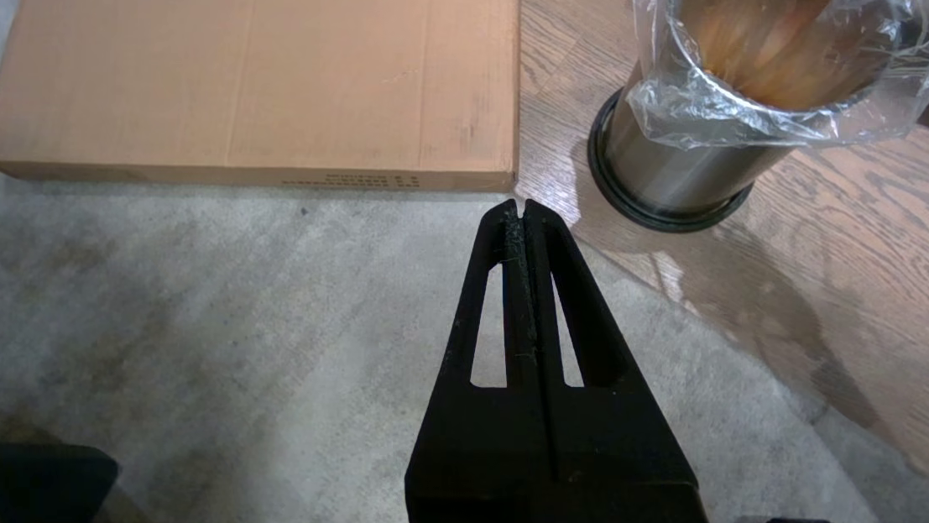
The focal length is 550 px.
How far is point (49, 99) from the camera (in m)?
0.726
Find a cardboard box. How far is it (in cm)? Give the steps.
Location: (254, 55)
Opposite edges: (1, 59), (519, 65)
Size in pixels = sqrt((519 - 1)^2 + (65 - 59)^2) = 518 px
Actual size: about 70.1 cm
Distance from the camera = focal length * actual size / size in pixels = 550 * 70.1 / 518 = 74.4 cm
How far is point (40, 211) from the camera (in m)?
0.780
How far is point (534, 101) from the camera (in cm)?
80.8
